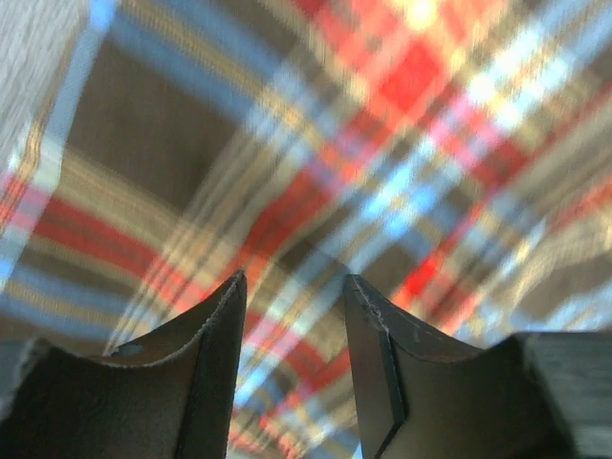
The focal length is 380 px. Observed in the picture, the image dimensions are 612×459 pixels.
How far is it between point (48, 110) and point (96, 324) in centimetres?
9.1

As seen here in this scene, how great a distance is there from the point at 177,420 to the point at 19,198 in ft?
0.387

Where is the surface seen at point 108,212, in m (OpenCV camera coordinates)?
(-0.072, -0.007, 0.136)

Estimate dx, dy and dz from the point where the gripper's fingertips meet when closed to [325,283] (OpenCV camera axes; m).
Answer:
(0.011, 0.002, 0.000)

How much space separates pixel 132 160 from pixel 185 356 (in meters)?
0.083

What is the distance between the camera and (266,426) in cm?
19.6

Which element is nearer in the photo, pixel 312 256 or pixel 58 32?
pixel 58 32

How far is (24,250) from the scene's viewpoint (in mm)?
144

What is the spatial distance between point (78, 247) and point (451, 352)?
13.8 cm

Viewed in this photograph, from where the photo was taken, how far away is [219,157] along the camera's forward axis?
124 millimetres

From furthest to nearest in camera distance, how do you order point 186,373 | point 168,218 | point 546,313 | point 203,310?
1. point 546,313
2. point 168,218
3. point 203,310
4. point 186,373

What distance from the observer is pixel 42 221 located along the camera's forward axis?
13.8cm

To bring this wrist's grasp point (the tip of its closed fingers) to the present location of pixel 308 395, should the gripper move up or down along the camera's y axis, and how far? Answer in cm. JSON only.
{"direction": "down", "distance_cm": 6.3}

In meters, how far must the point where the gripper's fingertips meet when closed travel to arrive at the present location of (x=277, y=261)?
0.011

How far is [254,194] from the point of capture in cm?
13.1

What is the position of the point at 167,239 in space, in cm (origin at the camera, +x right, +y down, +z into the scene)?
(-5.3, 0.3, 14.1)

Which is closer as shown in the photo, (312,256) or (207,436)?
(207,436)

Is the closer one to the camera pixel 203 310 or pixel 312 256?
pixel 203 310

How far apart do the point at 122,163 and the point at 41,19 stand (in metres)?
0.045

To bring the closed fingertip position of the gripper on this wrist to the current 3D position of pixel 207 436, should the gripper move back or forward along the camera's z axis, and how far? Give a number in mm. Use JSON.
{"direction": "back", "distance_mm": 68}

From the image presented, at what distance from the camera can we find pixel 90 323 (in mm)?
162

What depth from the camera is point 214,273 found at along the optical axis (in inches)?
5.87

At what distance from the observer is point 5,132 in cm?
12.1

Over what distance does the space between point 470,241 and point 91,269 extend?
147 mm

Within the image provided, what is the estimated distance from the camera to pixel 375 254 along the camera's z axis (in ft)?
0.465

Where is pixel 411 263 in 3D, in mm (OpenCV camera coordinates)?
(40, 12, 144)

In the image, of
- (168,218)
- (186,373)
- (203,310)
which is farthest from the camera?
(168,218)
